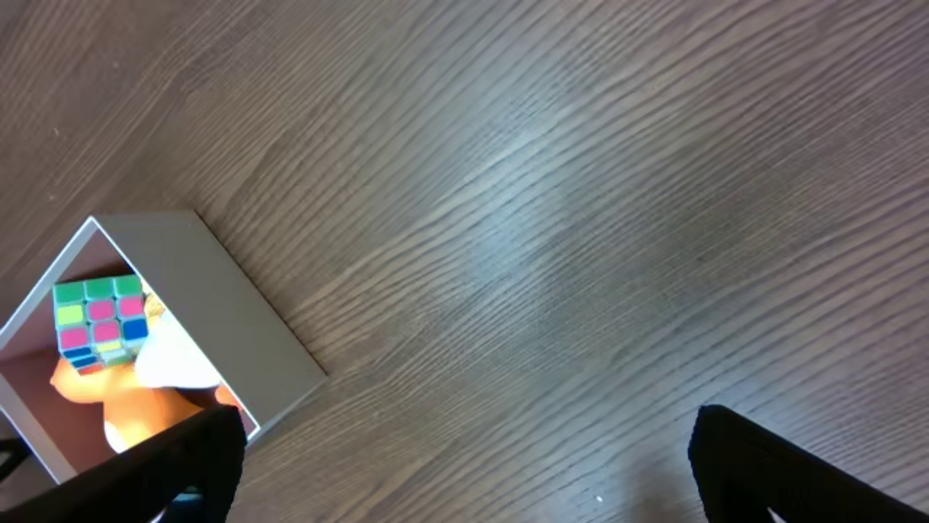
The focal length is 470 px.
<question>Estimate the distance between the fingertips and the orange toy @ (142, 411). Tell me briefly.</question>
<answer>Roughly 38.7 centimeters.</answer>
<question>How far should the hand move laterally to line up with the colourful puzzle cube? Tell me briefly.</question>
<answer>From here, 28.3 centimeters to the left.</answer>
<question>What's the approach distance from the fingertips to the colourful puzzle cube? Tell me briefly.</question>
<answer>Approx. 23.8 centimeters.</answer>
